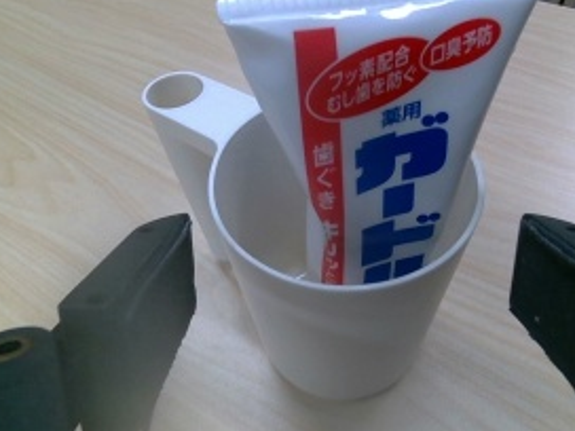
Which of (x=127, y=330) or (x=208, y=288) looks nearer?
(x=127, y=330)

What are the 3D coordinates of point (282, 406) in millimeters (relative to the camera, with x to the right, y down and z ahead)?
(-2, 76, 184)

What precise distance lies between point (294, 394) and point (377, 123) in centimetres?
13.4

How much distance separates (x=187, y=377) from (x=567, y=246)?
0.527 feet

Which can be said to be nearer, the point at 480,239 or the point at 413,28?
the point at 413,28

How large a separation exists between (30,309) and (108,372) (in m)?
0.184

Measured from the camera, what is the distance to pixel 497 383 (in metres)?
0.181

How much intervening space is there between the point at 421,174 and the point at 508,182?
178 mm

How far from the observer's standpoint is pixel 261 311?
0.463ft

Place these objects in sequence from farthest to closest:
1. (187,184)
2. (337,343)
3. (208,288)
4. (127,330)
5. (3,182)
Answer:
(3,182) > (208,288) > (187,184) > (337,343) > (127,330)

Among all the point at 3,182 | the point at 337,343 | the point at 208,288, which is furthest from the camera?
the point at 3,182

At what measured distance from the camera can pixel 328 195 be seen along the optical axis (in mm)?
97

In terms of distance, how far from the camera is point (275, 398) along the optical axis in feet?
0.612

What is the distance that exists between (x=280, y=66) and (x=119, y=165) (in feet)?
0.738

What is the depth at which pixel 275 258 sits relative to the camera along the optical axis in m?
0.182

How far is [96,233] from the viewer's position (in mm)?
251

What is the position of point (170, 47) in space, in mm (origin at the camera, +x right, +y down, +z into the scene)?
(-92, -132, 365)

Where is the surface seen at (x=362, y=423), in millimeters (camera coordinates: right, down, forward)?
(29, 81, 177)

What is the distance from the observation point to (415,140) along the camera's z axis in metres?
0.091

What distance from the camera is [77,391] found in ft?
0.229

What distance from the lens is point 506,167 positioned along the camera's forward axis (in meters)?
0.253

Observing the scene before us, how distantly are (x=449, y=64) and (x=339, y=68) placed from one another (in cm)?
2.1

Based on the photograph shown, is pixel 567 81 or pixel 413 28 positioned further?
pixel 567 81
